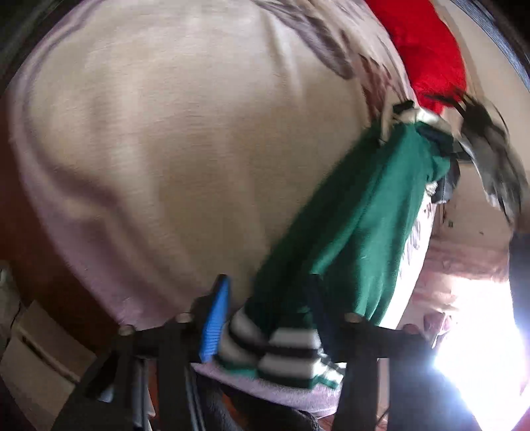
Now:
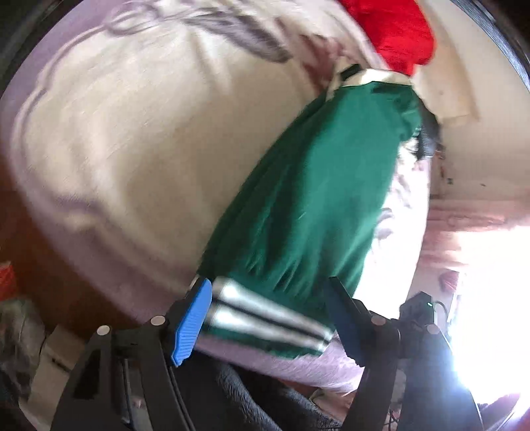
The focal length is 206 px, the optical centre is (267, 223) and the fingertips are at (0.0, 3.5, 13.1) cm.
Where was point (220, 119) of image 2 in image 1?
[284, 123]
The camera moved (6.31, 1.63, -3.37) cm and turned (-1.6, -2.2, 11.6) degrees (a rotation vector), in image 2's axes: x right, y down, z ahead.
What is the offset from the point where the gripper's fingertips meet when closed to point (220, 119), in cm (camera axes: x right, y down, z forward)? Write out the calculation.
In image 1: (284, 123)
Lens distortion: too large to triangulate
Depth by eye ≈ 23.7 cm
Right of the camera ≈ -6.1 cm
Down from the camera ≈ -13.4 cm
Offset = (right, down, depth) − fingertips = (-6.1, -13.4, 23.7) − (0.0, 3.5, 13.1) = (-6.1, -16.9, 10.6) cm
Would the fingertips close on that exact spot? no
